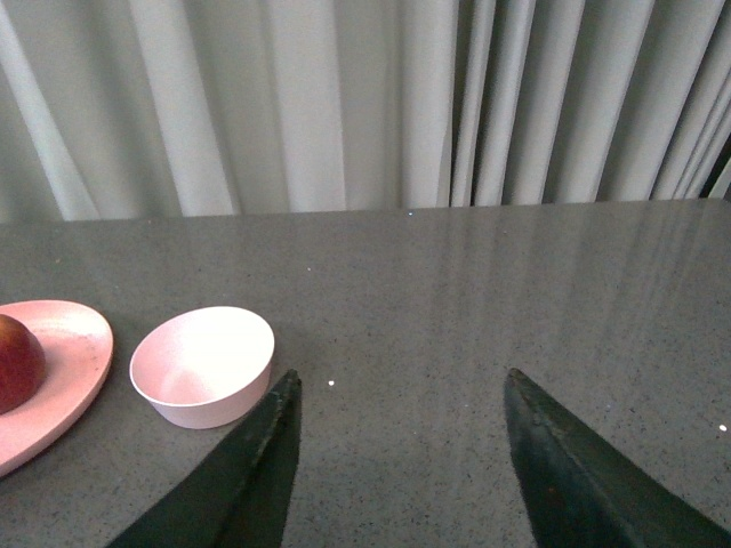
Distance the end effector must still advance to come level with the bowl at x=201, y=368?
~25.0 centimeters
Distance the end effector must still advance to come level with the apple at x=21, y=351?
~22.0 centimeters
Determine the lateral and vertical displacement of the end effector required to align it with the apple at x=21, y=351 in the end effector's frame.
left by 29.8 centimeters / down by 17.1 centimeters
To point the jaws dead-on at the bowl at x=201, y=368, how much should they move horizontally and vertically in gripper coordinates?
left by 16.3 centimeters / down by 21.5 centimeters
